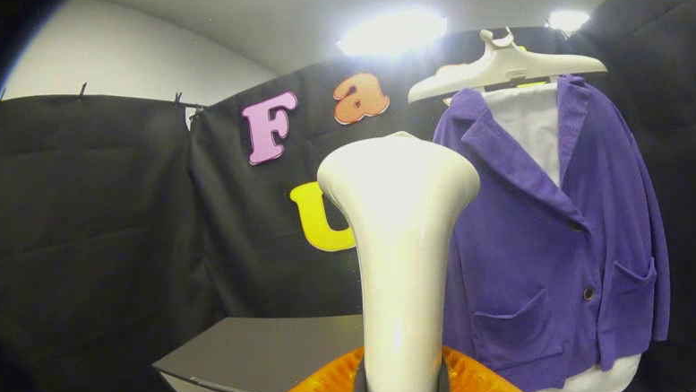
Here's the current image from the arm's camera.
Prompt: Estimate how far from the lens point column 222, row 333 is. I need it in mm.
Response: Maybe 581 mm.

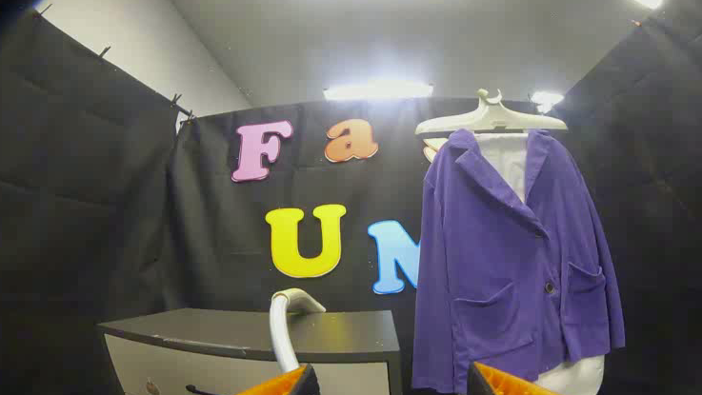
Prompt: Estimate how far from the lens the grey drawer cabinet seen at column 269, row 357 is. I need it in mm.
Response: Maybe 362 mm.

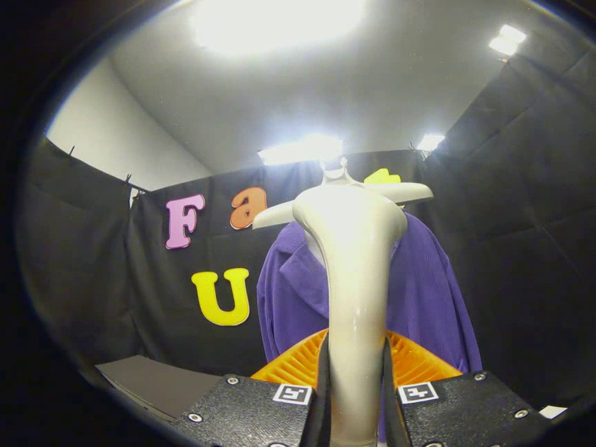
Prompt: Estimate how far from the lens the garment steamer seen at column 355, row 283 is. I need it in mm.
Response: Maybe 114 mm.

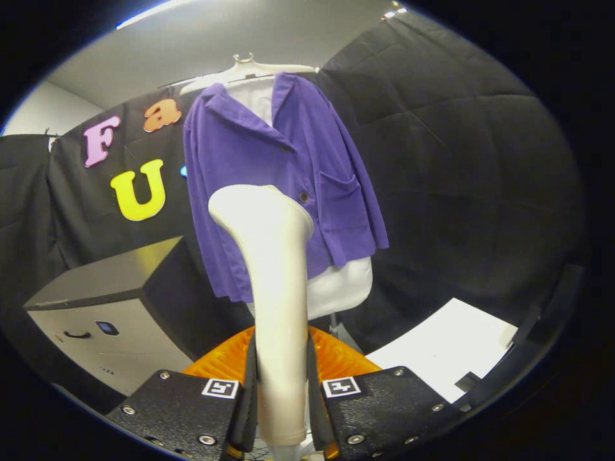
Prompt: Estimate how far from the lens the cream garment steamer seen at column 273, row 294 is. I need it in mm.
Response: Maybe 114 mm.

